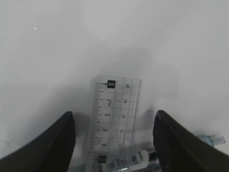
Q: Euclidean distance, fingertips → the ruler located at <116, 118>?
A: roughly 0.4 cm
